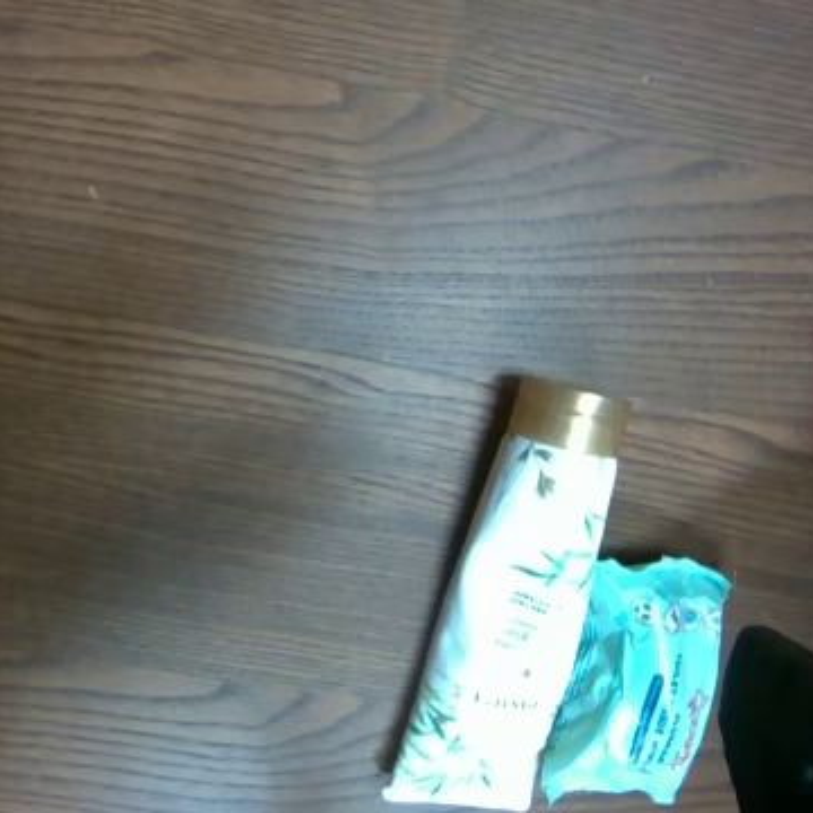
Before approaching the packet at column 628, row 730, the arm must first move 0.138 metres right and 0.204 metres down.
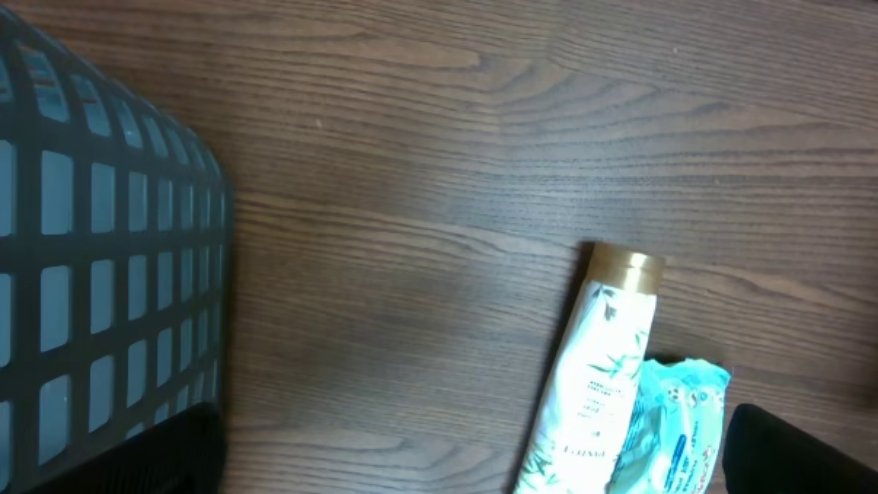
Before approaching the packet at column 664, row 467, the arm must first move 0.138 metres right and 0.201 metres down.
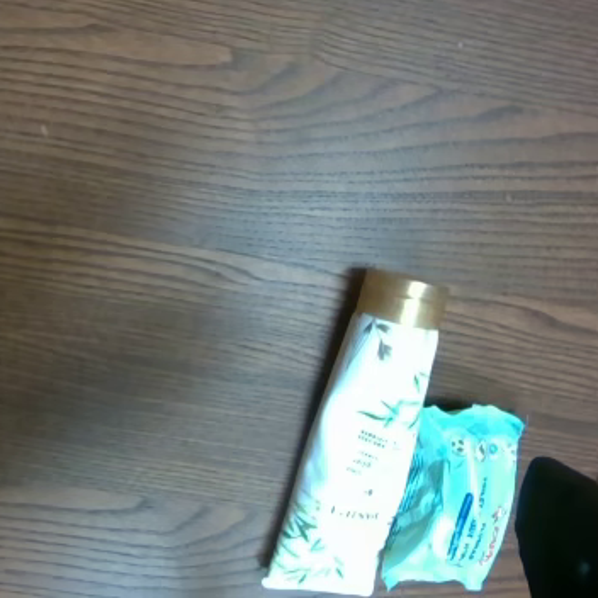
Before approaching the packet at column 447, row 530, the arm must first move 0.138 metres right and 0.201 metres down.
